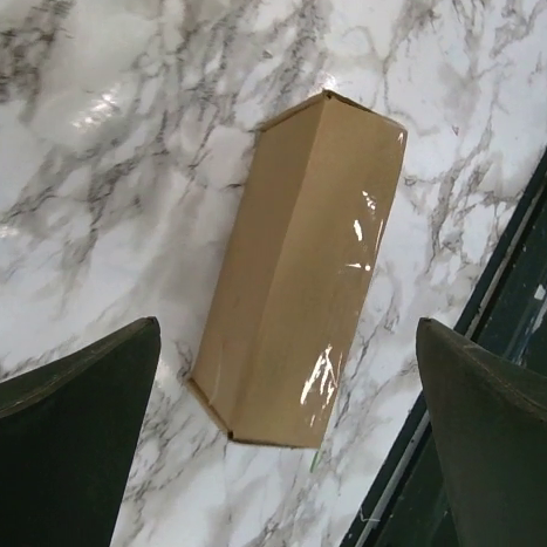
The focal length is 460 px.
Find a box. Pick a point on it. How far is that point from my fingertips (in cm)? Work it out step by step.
Where the fingertips would meet: at (285, 329), depth ≈ 14.9 cm
Box: at (302, 279), depth ≈ 23.0 cm
Forward = object depth − fingertip depth = 23.0 − 14.9 = 8.1 cm
Right of the fingertips ≈ 0.5 cm
Down from the fingertips ≈ -1.5 cm
Distance = √(forward² + right² + down²) = √(8.1² + 0.5² + (-1.5)²) = 8.3 cm
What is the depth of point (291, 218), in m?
0.23
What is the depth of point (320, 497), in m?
0.37
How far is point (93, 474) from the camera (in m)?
0.10
